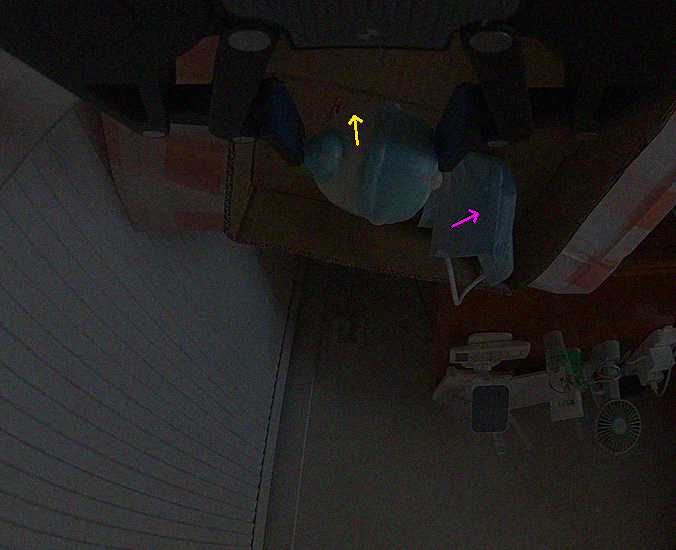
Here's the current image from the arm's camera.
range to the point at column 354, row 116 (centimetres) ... 12.4
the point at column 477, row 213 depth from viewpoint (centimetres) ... 26.9
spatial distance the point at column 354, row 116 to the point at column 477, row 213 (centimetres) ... 17.1
